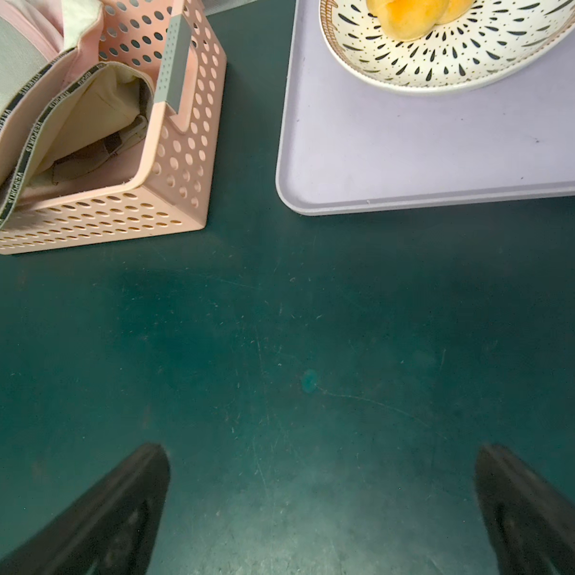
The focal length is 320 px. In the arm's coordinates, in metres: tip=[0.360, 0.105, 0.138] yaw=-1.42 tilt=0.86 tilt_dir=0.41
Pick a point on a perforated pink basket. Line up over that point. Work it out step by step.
Perforated pink basket: pixel (159, 204)
Going straight down, the gripper lands at: (372, 435)
Gap right in the image: about -0.153 m
Gap up in the image: about 0.154 m
Image right, in the arm's axes = (cos(yaw), sin(yaw)) = (cos(-1.42), sin(-1.42)) = (0.150, -0.989)
Image up, in the arm's axes = (-sin(yaw), cos(yaw)) = (0.989, 0.150)
Move = gap right * image right + gap up * image up = -0.153 * (0.150, -0.989) + 0.154 * (0.989, 0.150) = (0.129, 0.174) m
Goal = tip + move = (0.360, 0.105) + (0.129, 0.174) = (0.489, 0.279) m
Length of the move = sqrt(0.129^2 + 0.174^2) = 0.217 m
Lined up before the move (within 0.02 m)? 0.217 >= 0.02, so no
